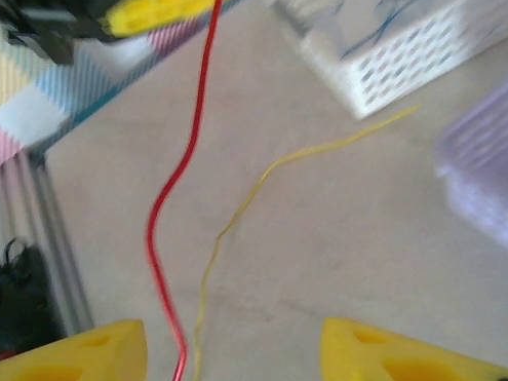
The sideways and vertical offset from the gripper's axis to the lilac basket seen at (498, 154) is 21.1 centimeters right and 4.3 centimeters down.
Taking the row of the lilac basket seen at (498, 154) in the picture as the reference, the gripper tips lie below it.
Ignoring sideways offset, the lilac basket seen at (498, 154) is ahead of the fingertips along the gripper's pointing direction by 22.6 centimeters.
